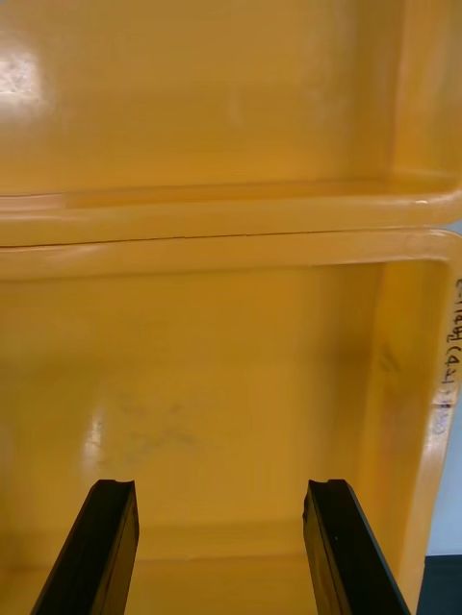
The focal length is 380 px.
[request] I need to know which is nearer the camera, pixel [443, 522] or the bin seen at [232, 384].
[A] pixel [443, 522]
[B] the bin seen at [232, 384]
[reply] B
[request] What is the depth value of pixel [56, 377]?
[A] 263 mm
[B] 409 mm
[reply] A
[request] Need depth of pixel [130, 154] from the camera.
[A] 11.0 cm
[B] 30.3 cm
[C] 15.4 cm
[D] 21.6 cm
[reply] D
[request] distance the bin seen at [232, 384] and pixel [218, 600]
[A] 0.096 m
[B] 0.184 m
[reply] B
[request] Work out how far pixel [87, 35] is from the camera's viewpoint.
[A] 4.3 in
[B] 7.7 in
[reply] B
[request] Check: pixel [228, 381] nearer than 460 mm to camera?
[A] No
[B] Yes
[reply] B
